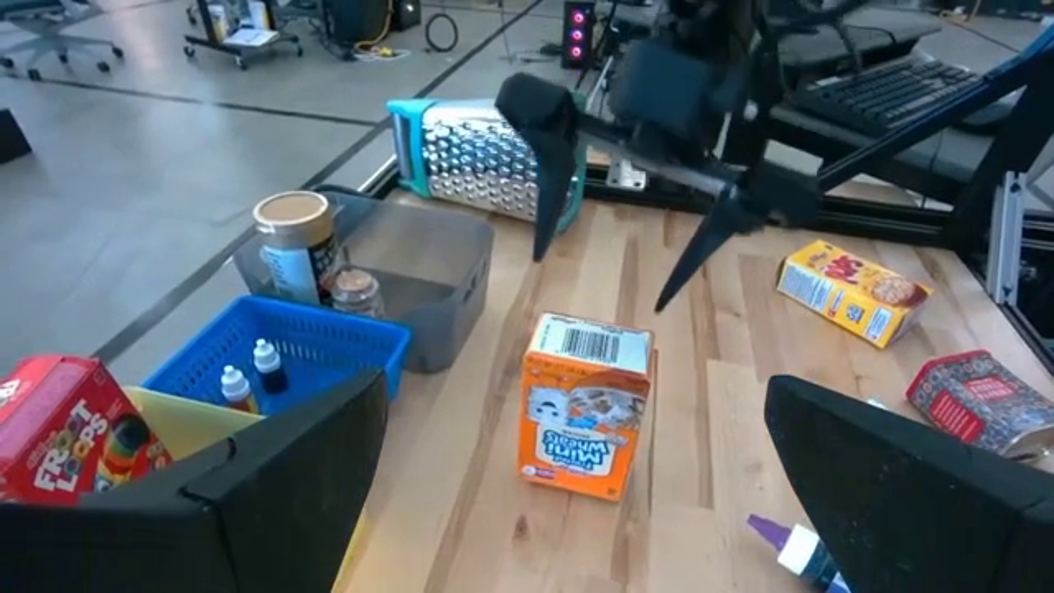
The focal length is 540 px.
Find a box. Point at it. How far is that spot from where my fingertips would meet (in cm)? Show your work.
Where the fingertips would meet: at (581, 394), depth ≈ 11.0 cm
Box: at (587, 404), depth ≈ 31.3 cm
Forward = object depth − fingertip depth = 31.3 − 11.0 = 20.3 cm
Right of the fingertips ≈ 2.2 cm
Down from the fingertips ≈ 4.1 cm
Total distance = √(forward² + right² + down²) = √(20.3² + 2.2² + 4.1²) = 20.8 cm
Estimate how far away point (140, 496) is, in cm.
5.9
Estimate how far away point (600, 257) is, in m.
0.609
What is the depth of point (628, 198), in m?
0.709
